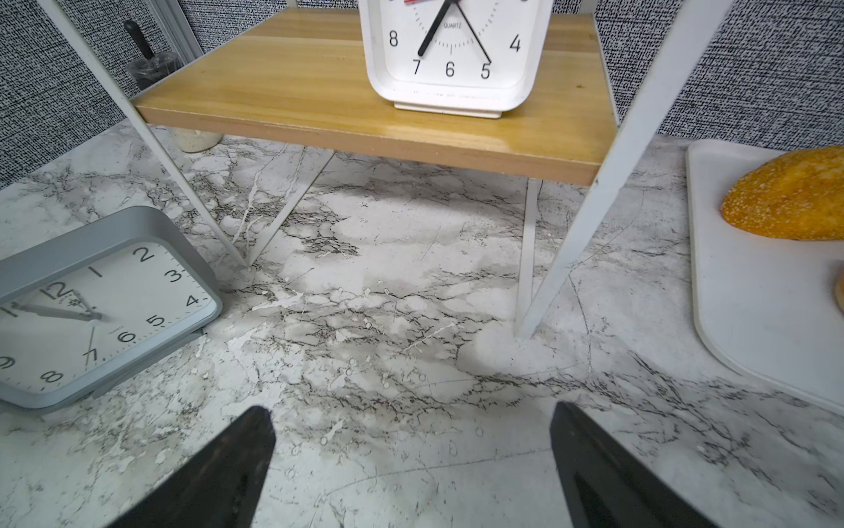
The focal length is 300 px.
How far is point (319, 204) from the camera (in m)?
0.382
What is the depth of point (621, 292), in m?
0.277
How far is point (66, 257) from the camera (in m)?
0.197
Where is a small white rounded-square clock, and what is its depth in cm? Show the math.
Position in the image: (452, 53)
Edge pixels: (365, 58), (539, 58)
Span in pixels = 539 - 365 = 174 px
True span ≈ 8.5 cm
Distance from the camera = focal length × true span / span in pixels = 300 × 8.5 / 174 = 14.7 cm
